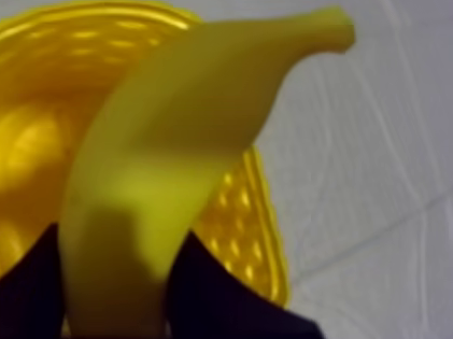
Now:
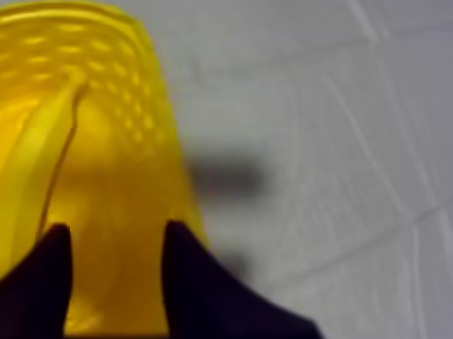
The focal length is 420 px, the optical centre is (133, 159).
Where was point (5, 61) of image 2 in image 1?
[45, 55]
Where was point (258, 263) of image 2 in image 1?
[290, 251]
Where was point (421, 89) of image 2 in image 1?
[436, 80]
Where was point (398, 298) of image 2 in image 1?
[405, 279]
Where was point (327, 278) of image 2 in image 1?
[348, 263]
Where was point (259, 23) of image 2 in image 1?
[294, 6]
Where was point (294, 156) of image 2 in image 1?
[324, 147]
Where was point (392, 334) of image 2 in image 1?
[398, 311]
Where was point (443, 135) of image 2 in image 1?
[452, 125]
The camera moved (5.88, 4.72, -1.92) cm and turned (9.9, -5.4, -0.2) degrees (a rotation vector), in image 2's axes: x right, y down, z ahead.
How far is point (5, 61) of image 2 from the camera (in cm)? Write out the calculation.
Same point in image 1: (45, 55)
Lens distortion: too large to triangulate
Estimated depth ≈ 27.3 cm
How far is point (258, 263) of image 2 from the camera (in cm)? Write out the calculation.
Same point in image 1: (290, 251)
Lens distortion: too large to triangulate
Estimated depth ≈ 30.3 cm
